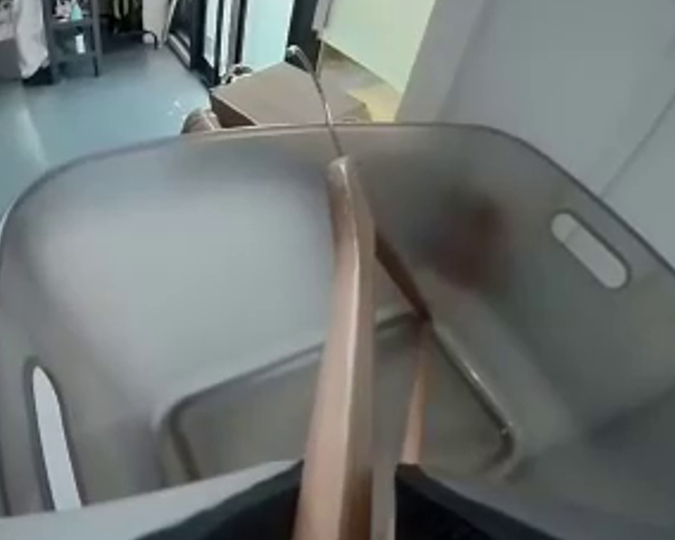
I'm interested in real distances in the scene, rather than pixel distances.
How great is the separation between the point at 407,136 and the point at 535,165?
0.413 ft

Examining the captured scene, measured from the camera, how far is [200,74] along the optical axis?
2572 mm

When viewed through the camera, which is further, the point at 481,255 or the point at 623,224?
the point at 481,255

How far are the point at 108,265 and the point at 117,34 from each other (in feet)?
12.291

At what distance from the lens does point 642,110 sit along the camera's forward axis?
12.99 inches

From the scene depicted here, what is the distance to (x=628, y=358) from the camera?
0.775ft

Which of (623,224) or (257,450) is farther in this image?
(257,450)

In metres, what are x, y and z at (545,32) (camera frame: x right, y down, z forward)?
(0.277, -0.328, 0.396)

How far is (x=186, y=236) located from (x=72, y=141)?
2263 millimetres

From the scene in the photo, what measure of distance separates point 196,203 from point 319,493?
170 millimetres

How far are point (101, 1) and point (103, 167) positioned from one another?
11.882ft

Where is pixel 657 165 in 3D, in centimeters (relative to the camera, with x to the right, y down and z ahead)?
(38.1, -13.2, 33.3)

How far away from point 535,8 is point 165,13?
3.667 meters

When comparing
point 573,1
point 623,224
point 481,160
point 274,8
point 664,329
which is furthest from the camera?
point 274,8

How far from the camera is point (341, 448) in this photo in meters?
0.095

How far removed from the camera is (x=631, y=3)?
0.296 m

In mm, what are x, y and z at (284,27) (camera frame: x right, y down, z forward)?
(-264, -1154, 1538)

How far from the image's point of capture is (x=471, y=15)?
46.4 cm

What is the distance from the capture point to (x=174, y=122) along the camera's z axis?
206.6cm

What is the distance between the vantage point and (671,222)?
1.095 ft

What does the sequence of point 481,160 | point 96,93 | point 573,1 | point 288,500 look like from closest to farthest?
point 288,500, point 481,160, point 573,1, point 96,93

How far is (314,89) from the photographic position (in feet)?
2.263

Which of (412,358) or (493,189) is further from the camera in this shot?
(412,358)
